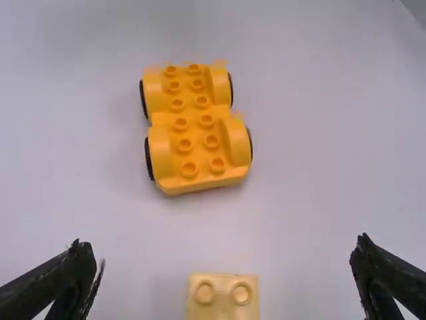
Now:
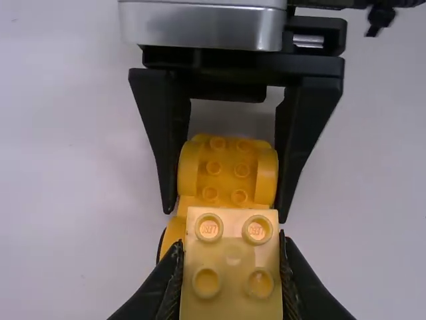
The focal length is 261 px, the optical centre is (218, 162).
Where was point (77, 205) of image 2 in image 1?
[62, 128]
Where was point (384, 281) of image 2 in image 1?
[331, 141]
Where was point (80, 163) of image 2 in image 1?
[58, 97]
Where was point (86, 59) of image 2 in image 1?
[45, 21]
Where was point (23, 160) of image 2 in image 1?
out of view
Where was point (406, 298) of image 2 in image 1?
[348, 149]
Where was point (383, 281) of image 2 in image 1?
[330, 142]
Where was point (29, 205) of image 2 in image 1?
[12, 134]
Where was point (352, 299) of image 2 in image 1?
[311, 156]
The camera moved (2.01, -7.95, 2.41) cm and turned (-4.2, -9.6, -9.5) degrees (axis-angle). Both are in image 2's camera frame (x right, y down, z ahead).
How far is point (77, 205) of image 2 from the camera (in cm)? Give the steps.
Match in image 1: (62, 128)
Lens distortion: small
Corrected for the turn = (62, 128) rotated by (4.2, 9.6, 9.5) degrees = (123, 91)
Disparity in y = 91 − 205 = -114 px
Pixels from centre = 91 − 162 = -71 px
Depth = (focal length × move down − pixels from centre × move ahead) ÷ disparity = (261 × (-7.95) − (-71) × 2.41) ÷ (-114) = (-2074.95 − (-171.11)) ÷ (-114) = -1903.84 ÷ (-114) = 16.7 cm
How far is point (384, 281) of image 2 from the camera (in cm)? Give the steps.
Match in image 1: (331, 141)
Lens distortion: small
Corrected for the turn = (331, 141) rotated by (4.2, 9.6, 9.5) degrees = (392, 144)
Disparity in y = 144 − 281 = -137 px
Pixels from centre = 144 − 162 = -18 px
Depth = (focal length × move down − pixels from centre × move ahead) ÷ disparity = (261 × (-7.95) − (-18) × 2.41) ÷ (-137) = (-2074.95 − (-43.38)) ÷ (-137) = -2031.57 ÷ (-137) = 14.8 cm
